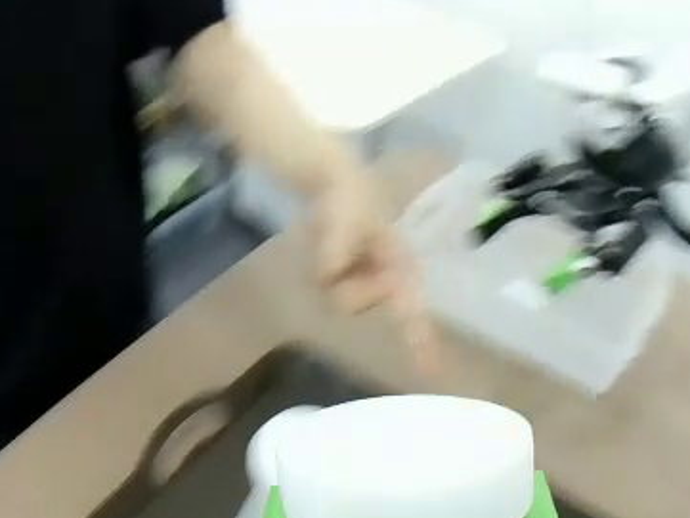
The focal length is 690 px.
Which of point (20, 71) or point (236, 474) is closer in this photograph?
point (20, 71)

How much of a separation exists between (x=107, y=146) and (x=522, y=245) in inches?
21.27

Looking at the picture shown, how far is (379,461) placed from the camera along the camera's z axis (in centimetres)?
11.0

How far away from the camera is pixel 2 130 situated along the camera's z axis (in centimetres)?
48.2

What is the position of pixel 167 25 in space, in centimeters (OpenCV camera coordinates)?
(-16.8, -22.2, 61.8)

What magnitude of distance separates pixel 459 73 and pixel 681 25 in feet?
1.584

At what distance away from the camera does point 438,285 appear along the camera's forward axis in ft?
2.657

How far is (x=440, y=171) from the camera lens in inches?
40.74

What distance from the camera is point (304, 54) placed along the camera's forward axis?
1.301 m

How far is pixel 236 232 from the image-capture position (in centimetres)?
206.2

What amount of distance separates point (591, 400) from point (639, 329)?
92mm

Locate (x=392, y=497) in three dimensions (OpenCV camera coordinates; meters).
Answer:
(0.007, 0.037, 0.104)

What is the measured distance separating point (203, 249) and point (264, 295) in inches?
50.05

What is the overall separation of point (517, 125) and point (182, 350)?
43.98 inches

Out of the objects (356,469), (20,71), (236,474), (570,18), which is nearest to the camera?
(356,469)

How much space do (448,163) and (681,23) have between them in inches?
26.23

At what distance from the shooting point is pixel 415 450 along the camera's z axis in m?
0.113

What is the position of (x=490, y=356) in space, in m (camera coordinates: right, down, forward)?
(0.156, 0.104, 0.729)

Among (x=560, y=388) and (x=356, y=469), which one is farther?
(x=560, y=388)

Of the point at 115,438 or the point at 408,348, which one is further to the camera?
the point at 408,348

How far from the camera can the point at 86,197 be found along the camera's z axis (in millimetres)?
591

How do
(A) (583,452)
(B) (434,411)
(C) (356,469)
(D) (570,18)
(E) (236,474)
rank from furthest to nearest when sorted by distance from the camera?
1. (D) (570,18)
2. (A) (583,452)
3. (E) (236,474)
4. (B) (434,411)
5. (C) (356,469)

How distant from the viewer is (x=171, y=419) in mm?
570
